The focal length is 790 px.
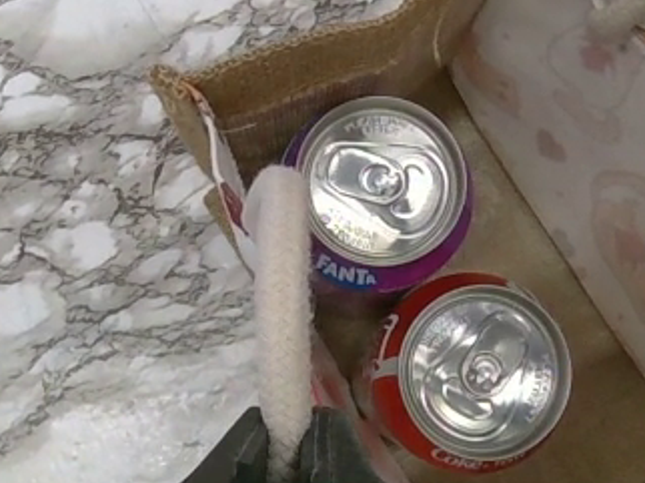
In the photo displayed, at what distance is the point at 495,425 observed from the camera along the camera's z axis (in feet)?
0.771

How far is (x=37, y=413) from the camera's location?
0.342 metres

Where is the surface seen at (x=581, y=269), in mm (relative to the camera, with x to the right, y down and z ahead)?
(117, 13, 352)

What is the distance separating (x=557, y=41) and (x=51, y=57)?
22.8 centimetres

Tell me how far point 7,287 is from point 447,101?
21.6 centimetres

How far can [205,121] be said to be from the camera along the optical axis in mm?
215

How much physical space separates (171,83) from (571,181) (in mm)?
184

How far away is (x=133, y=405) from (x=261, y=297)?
0.233m

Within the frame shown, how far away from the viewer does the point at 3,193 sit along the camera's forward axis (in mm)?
360

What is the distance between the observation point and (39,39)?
0.374 meters

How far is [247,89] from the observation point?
0.737ft

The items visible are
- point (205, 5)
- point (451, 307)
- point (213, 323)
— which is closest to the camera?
point (451, 307)

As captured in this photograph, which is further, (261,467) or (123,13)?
(123,13)

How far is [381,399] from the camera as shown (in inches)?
9.67

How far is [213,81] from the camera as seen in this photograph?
214mm

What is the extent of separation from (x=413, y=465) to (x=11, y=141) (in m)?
0.234

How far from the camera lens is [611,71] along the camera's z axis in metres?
0.266

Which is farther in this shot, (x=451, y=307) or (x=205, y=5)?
(x=205, y=5)

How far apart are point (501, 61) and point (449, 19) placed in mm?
63

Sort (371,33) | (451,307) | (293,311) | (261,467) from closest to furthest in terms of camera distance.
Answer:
(261,467), (293,311), (371,33), (451,307)

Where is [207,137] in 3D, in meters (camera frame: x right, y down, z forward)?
(-0.032, -0.028, 0.221)

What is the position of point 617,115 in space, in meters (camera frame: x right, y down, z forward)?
(0.103, -0.044, 0.279)

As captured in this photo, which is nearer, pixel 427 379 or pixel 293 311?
pixel 293 311
